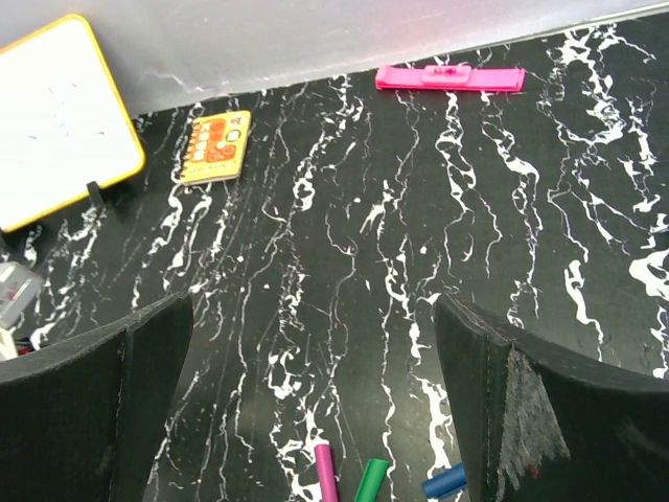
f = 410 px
Distance between point (359, 483) and point (230, 259) please
In millimetres, please.
246 mm

Point (394, 461) vs point (63, 338): is the first one nearer the camera?
yes

What's the distance from my viewpoint to point (230, 259), in millimetres?
434 mm

What's the camera depth reading for point (359, 483), in millimetres?
302 mm

Can you tell if point (476, 400) is closer to the camera than point (478, 30)?
yes

I'd like to know the distance between point (478, 30) and point (81, 51). In millimetres, please.
482 mm

What depth does the camera see point (81, 51) at, in millimetres?
508 mm

